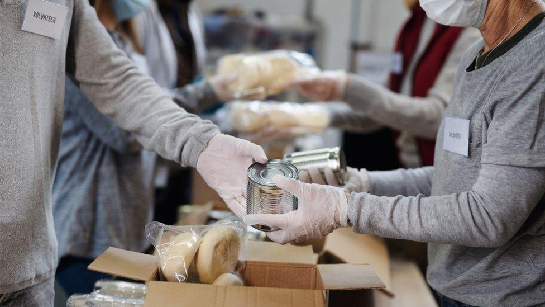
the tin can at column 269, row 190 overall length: 11.6 cm
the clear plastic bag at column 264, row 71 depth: 188.5 cm
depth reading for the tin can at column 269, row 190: 107.1 cm
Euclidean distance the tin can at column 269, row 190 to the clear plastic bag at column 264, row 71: 86.3 cm
